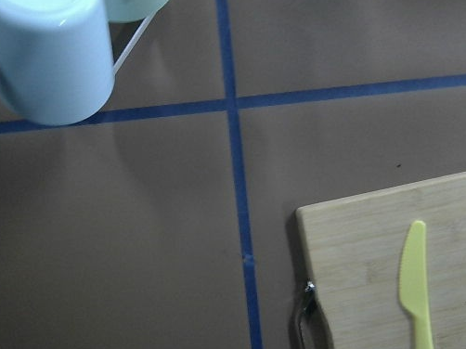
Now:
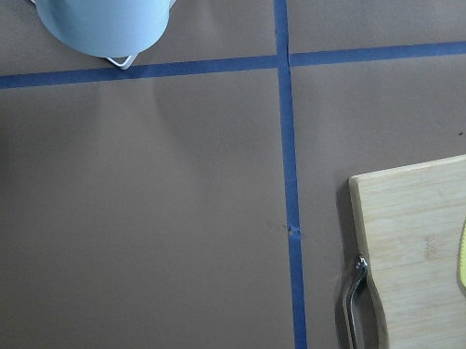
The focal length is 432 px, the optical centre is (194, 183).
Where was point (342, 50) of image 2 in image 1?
[285, 92]
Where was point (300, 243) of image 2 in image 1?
[254, 269]
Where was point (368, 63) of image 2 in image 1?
[310, 104]
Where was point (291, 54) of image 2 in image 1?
[239, 97]
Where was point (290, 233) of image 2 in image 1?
[244, 260]
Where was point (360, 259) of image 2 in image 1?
[308, 283]
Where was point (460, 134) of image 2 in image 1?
[398, 166]
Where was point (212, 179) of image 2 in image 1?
[170, 214]
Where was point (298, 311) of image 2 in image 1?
[253, 332]
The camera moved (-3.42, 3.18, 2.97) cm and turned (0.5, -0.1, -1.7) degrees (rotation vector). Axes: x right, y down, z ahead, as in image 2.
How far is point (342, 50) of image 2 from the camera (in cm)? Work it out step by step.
In image 1: (285, 92)
Lens distortion: small
Without the rotation = (285, 92) rotated by (-0.5, 0.1, 1.7) degrees = (288, 99)
Disparity in x = 288 − 342 = -54 px
Pixels from centre = 288 − 194 = 94 px
Depth = (focal length × move right − pixels from centre × move ahead) ÷ disparity = (432 × (-3.42) − 94 × 2.97) ÷ (-54) = (-1477.44 − 279.18) ÷ (-54) = -1756.62 ÷ (-54) = 32.5 cm
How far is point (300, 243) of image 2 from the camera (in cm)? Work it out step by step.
In image 1: (254, 269)
Lens distortion: small
Without the rotation = (254, 269) rotated by (-0.5, 0.1, 1.7) degrees = (252, 275)
Disparity in x = 252 − 300 = -48 px
Pixels from centre = 252 − 194 = 58 px
Depth = (focal length × move right − pixels from centre × move ahead) ÷ disparity = (432 × (-3.42) − 58 × 2.97) ÷ (-48) = (-1477.44 − 172.26) ÷ (-48) = -1649.7 ÷ (-48) = 34.4 cm
